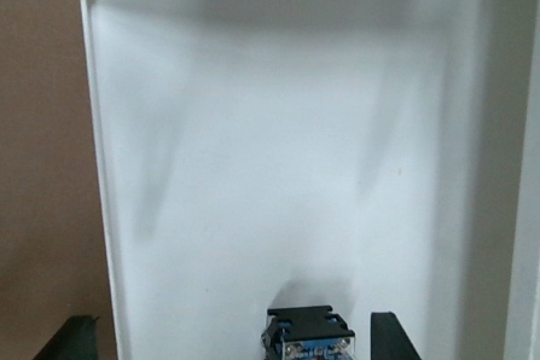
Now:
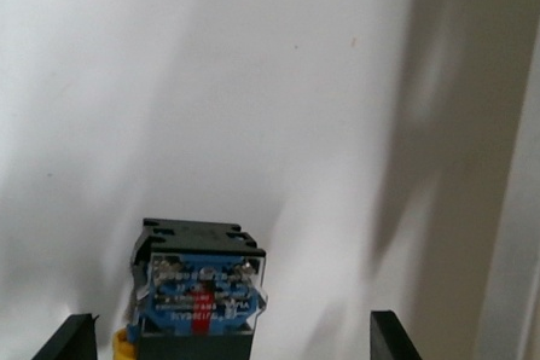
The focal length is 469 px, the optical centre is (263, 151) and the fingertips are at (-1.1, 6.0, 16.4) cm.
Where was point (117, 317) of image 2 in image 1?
out of view
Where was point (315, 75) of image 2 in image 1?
[375, 197]
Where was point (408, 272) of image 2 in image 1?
[456, 318]
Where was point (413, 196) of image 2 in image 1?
[454, 265]
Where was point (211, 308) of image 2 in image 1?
out of view
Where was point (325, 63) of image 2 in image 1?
[381, 188]
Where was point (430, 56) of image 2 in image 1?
[457, 172]
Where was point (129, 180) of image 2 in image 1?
[258, 287]
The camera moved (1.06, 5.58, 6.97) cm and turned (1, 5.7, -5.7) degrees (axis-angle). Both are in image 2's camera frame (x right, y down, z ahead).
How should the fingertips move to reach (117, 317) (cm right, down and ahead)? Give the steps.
Match in image 1: out of view, so can't triangulate
Estimated depth ≈ 15.3 cm
Right of the camera = (x − centre x) × depth / focal length = (117 − 263) × 15.3 / 469 = -4.8 cm
Down from the camera = (y − centre y) × depth / focal length = (317 − 151) × 15.3 / 469 = 5.4 cm
Offset = (right, down, depth) − fingertips = (-4.8, 5.4, 15.3) − (-1.1, 6.0, 16.4) = (-3.7, -0.6, -1.1) cm
Would the fingertips close on that exact spot? maybe
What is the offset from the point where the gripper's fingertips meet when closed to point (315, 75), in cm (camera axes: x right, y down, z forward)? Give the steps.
Match in image 1: (375, 197)
Lens distortion: small
Corrected for the turn = (375, 197) rotated by (-1, -5.7, 5.7) degrees = (322, 213)
Parallax in y = 213 − 75 = 138 px
Pixels from centre = 213 − 151 = 62 px
Depth = (focal length × move down − pixels from centre × move ahead) / parallax = (469 × 5.58 − 62 × 6.97) / 138 = (2617.02 − 432.14) / 138 = 2184.88 / 138 = 15.8 cm
Right of the camera = (x − centre x) × depth / focal length = (315 − 263) × 15.8 / 469 = 1.8 cm
Down from the camera = (y − centre y) × depth / focal length = (75 − 151) × 15.8 / 469 = -2.6 cm
Offset = (right, down, depth) − fingertips = (1.8, -2.6, 15.8) − (-1.1, 6.0, 16.4) = (2.9, -8.6, -0.6) cm
Would the fingertips close on that exact spot? no
